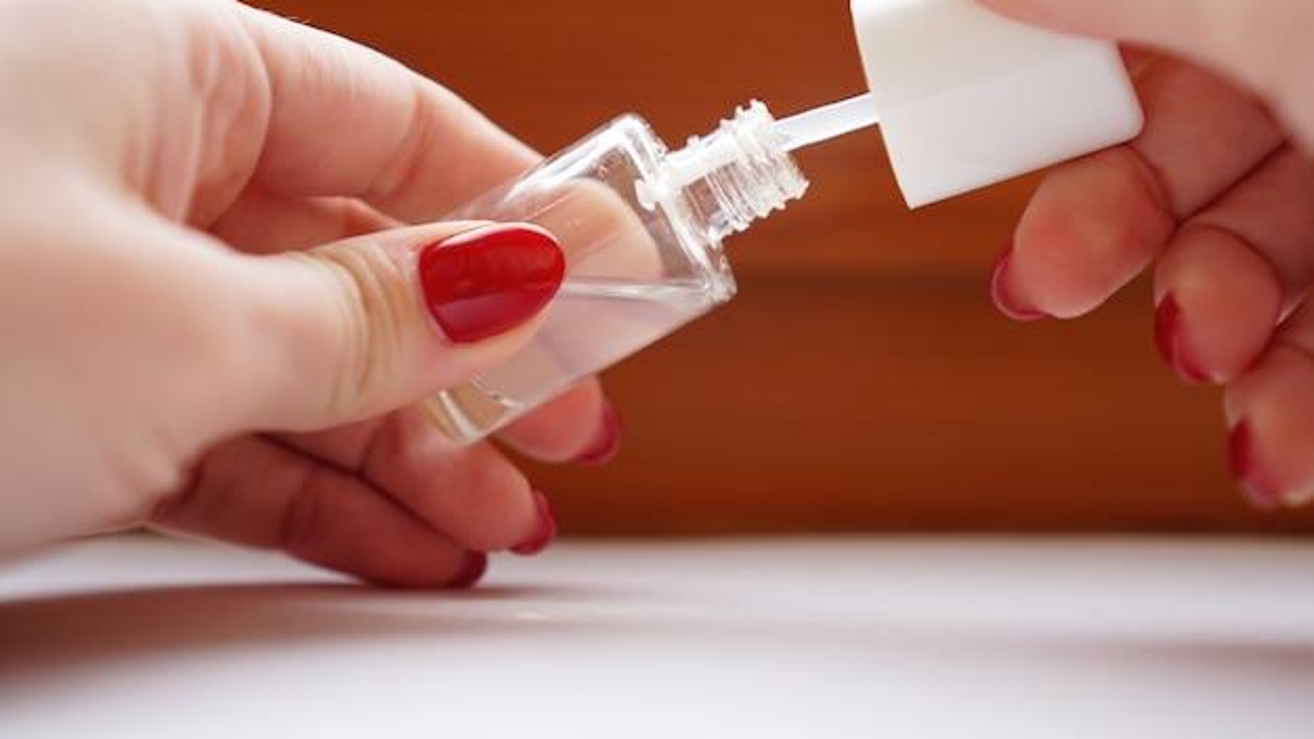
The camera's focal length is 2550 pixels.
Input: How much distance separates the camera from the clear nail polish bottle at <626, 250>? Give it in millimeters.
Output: 282 millimeters
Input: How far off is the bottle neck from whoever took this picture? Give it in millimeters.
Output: 277 millimeters
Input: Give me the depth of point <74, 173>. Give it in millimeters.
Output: 228 millimeters
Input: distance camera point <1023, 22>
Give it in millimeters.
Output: 258 millimeters
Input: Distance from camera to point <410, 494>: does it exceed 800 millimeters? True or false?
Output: false
